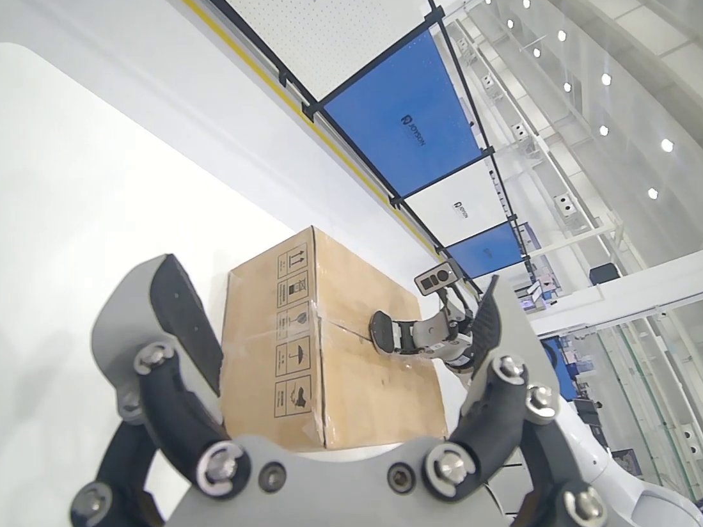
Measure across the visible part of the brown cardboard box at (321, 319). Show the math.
True size ~ 23.3 cm
Edge pixels: (310, 227), (337, 448)
Size in the image = sqrt((337 - 310)**2 + (448 - 227)**2) = 223 px
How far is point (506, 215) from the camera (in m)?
3.868
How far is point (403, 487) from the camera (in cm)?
5.7
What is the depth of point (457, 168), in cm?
315.6
